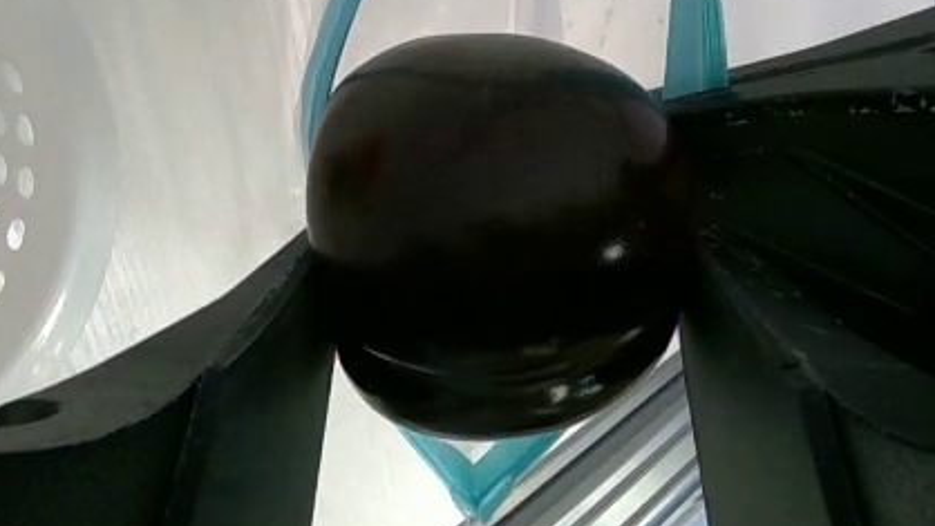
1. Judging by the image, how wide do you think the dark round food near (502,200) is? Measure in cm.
That'd be about 5.4 cm.
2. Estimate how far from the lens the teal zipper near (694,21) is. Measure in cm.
Around 15.7 cm.
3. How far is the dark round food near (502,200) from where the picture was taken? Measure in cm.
Maybe 11.7 cm.
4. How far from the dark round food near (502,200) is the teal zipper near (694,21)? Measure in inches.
2.4 in or so.
